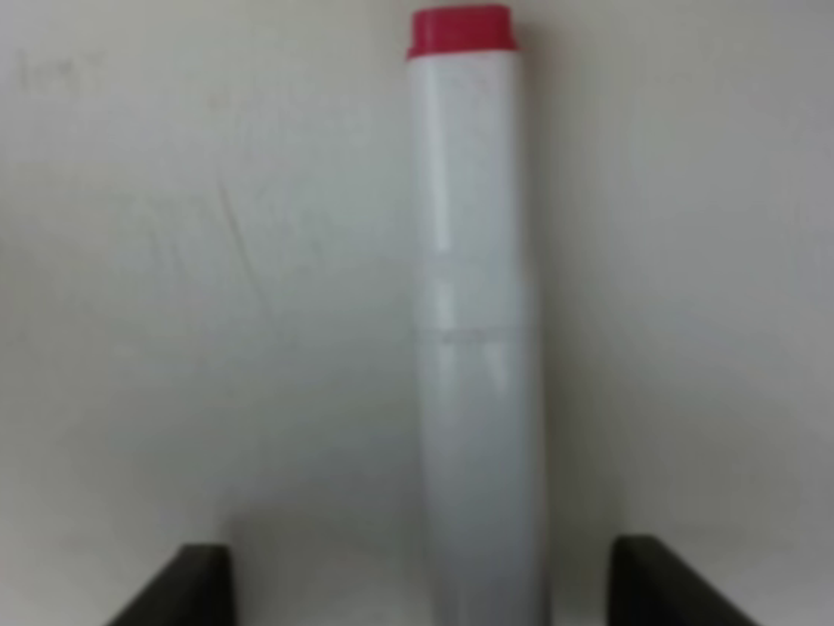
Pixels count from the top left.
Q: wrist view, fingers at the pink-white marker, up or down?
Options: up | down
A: up
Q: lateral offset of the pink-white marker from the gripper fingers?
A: 0.7 centimeters to the right.
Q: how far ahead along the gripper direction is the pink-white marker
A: 0.7 centimeters.
